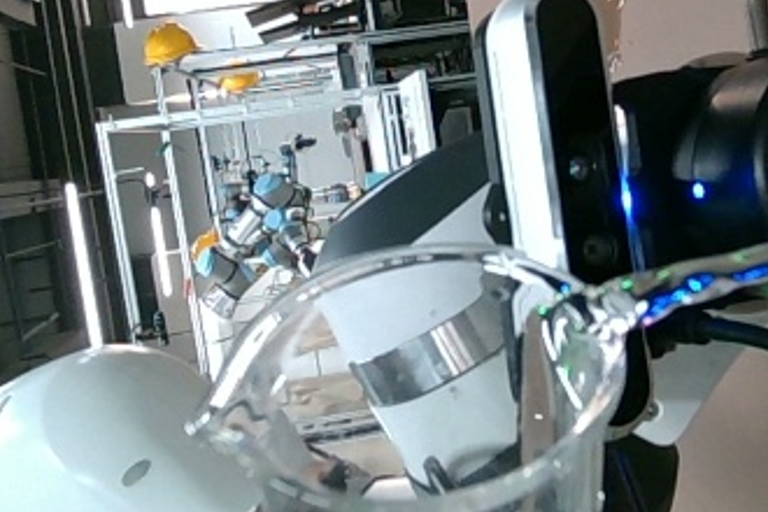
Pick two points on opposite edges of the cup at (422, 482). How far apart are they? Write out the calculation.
Actual span ≈ 4.4 cm
Edges: (257, 482), (599, 482)
Apparent span = 599 − 257 = 342 px
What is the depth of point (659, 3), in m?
0.682
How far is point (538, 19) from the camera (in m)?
0.214
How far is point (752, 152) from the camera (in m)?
0.211
